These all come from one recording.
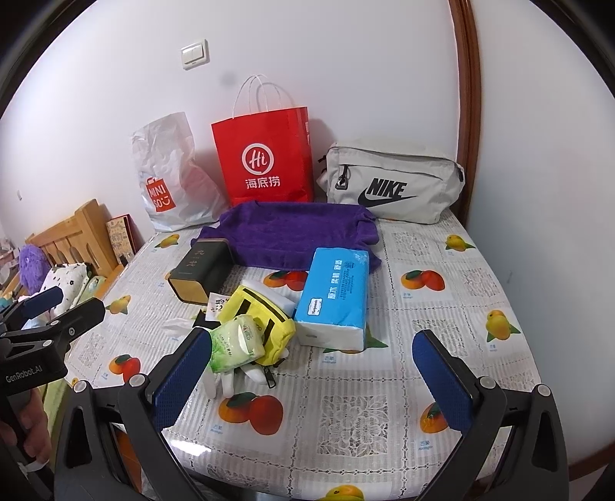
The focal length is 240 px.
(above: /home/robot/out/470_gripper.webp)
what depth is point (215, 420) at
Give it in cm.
22.8 cm
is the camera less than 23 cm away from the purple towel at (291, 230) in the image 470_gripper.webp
nope
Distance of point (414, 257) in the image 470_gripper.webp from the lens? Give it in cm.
44.3 cm
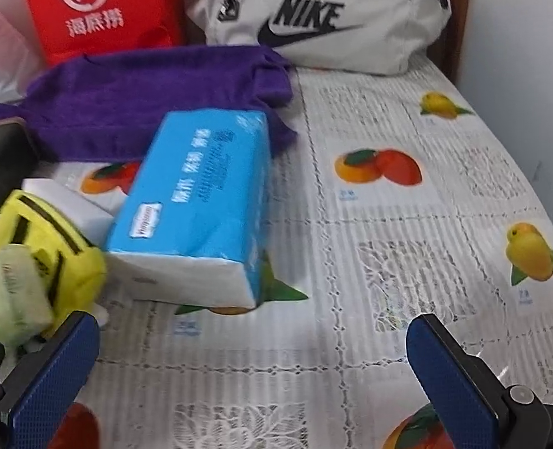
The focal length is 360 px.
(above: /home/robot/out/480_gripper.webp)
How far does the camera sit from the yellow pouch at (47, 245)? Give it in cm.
19.4 cm
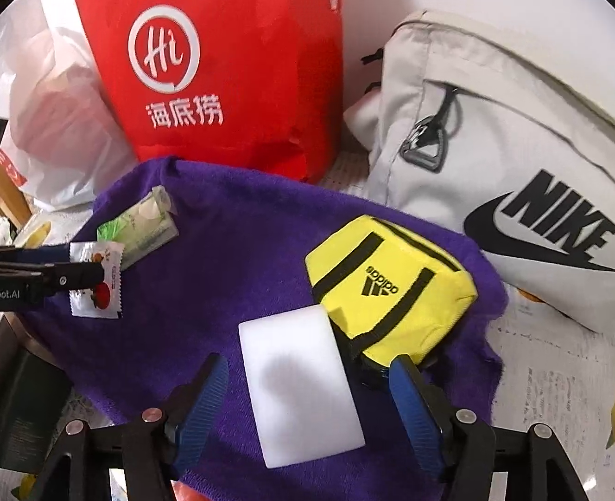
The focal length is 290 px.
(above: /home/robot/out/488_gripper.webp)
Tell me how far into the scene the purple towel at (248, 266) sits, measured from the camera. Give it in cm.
21.3 cm
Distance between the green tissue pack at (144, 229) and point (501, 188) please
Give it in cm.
27.1 cm
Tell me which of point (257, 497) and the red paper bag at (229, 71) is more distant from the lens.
the red paper bag at (229, 71)
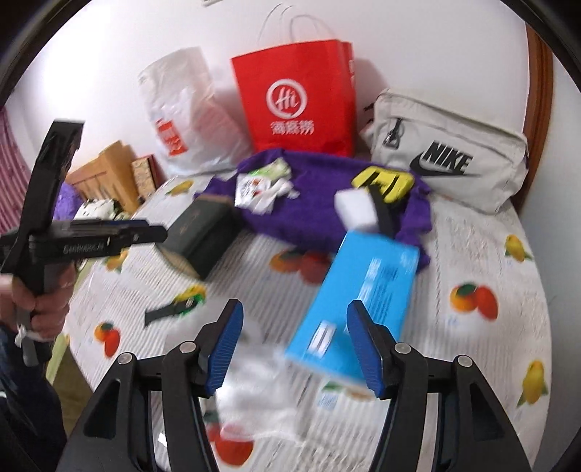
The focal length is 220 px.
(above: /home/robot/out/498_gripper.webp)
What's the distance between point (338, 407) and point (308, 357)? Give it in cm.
7.4 cm
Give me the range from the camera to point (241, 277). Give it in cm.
30.0 cm
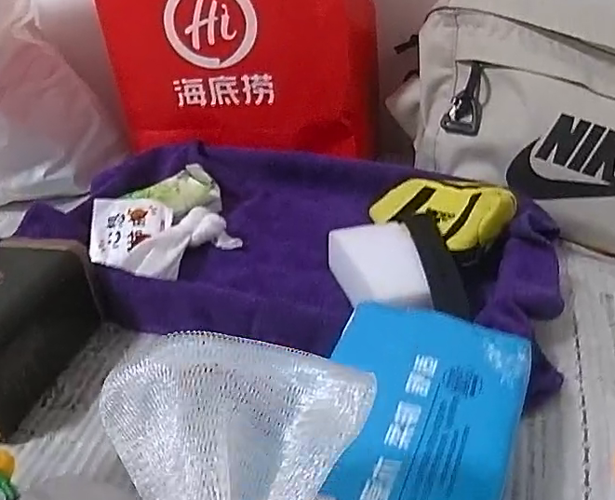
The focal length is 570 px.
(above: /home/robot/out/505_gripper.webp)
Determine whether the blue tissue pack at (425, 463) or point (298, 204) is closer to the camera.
the blue tissue pack at (425, 463)
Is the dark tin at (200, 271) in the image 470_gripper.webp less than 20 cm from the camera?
nope
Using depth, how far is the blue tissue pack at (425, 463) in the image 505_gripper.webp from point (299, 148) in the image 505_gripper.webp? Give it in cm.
36.0 cm
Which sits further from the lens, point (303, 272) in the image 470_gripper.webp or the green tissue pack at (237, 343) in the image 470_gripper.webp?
point (303, 272) in the image 470_gripper.webp
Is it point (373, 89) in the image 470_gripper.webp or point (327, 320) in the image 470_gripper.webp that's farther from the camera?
point (373, 89) in the image 470_gripper.webp
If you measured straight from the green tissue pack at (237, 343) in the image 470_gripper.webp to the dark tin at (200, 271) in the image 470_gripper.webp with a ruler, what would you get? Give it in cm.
17.0 cm
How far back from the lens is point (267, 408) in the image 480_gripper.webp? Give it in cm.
18.9 cm
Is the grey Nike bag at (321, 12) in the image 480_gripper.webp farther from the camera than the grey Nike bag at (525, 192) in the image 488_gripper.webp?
yep
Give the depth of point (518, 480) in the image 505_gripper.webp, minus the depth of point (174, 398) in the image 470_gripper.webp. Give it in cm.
18.2 cm
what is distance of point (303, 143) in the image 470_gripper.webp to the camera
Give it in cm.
53.8 cm
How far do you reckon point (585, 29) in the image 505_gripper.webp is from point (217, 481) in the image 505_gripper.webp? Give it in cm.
45.3 cm
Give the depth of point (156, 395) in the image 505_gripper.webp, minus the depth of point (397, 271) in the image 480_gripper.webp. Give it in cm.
-13.0 cm
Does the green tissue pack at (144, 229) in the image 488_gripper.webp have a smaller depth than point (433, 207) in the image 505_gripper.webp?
yep
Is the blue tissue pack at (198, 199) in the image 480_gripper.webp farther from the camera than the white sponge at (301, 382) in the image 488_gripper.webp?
yep
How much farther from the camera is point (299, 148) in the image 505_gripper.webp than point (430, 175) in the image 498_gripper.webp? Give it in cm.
17.1 cm
